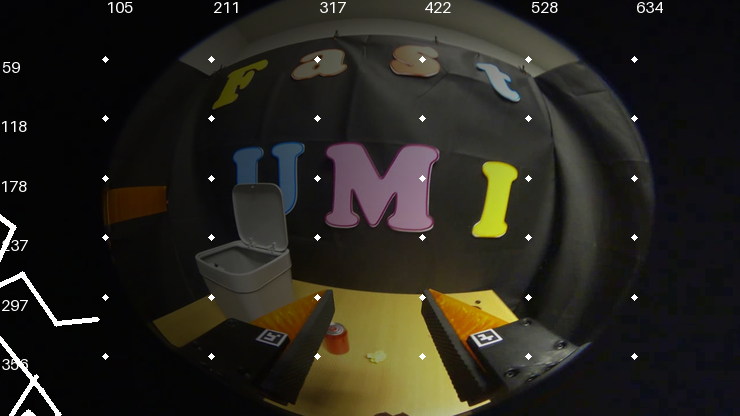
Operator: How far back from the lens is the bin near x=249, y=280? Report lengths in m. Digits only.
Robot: 0.267
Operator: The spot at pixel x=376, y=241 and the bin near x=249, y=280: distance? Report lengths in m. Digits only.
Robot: 0.392
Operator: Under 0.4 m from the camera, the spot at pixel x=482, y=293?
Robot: No
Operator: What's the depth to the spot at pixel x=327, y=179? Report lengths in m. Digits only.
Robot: 0.548
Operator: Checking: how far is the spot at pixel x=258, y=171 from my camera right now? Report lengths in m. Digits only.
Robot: 0.560
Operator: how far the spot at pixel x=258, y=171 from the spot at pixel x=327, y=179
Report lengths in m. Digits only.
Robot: 0.265
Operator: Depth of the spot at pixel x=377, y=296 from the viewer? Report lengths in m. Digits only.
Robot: 0.657
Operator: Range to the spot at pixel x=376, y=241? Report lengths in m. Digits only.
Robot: 0.572
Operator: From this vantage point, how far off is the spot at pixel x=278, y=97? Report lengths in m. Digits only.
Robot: 0.517
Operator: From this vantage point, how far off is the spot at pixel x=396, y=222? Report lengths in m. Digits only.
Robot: 0.550
